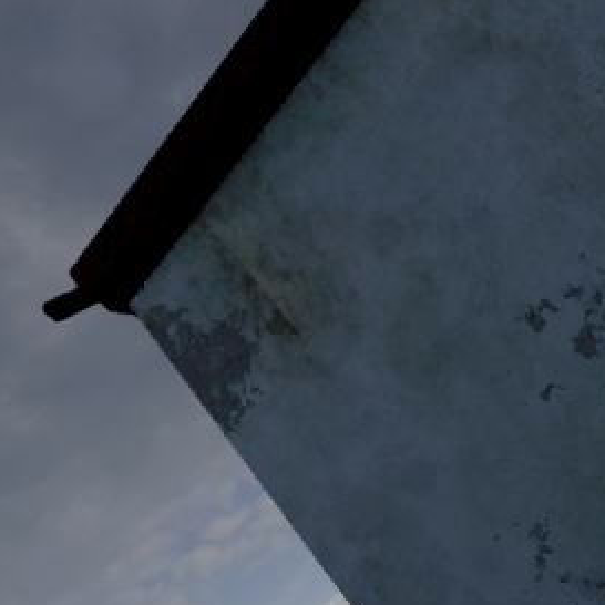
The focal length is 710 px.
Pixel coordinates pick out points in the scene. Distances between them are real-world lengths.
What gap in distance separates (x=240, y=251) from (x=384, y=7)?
3.35 ft

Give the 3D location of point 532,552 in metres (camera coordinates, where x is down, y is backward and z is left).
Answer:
(0.78, -2.06, -0.71)

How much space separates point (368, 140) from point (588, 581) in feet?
5.42

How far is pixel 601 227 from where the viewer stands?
6.76 ft

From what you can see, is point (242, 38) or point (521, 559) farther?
point (242, 38)

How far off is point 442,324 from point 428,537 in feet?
2.33

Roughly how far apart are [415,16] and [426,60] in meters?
0.17

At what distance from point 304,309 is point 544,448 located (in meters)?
1.01

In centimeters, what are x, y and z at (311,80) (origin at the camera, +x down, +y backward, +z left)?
(-80, -274, -6)

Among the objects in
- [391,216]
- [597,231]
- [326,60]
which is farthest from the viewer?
[326,60]

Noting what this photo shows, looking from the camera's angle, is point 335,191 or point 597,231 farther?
point 335,191

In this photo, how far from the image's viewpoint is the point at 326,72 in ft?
8.88

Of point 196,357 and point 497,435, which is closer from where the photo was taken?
point 497,435

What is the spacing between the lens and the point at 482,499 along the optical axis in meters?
2.17

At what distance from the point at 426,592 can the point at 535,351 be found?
2.88 ft

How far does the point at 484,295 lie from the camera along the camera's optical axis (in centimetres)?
225

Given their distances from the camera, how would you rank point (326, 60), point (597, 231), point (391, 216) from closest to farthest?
point (597, 231), point (391, 216), point (326, 60)

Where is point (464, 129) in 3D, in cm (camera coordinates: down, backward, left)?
(-57, -237, -55)

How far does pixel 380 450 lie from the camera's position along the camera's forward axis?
2400 mm

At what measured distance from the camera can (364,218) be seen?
2545 millimetres

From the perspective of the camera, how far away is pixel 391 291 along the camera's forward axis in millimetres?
2450

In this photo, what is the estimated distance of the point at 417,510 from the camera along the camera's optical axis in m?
2.29

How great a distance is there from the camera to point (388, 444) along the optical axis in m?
2.38
